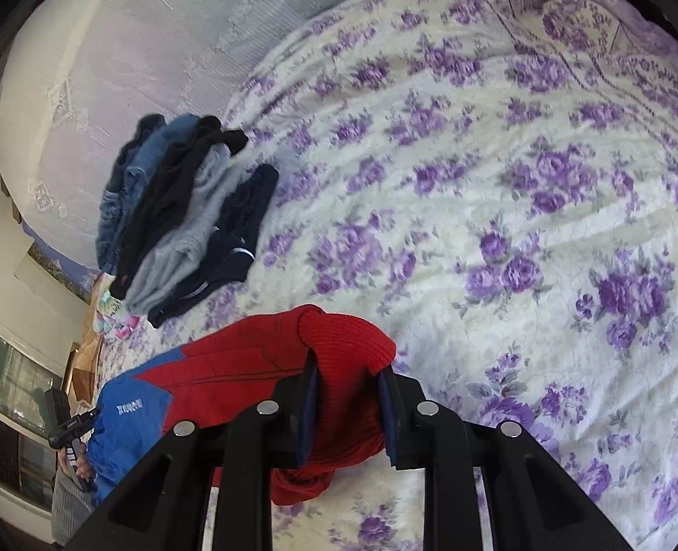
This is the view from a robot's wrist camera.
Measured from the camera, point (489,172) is 7 inches away.
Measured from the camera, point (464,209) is 6 inches away.
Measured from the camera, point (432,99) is 10 inches away.
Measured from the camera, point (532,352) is 4 inches away.
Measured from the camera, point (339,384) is 4 inches away.
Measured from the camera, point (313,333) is 5 inches away.
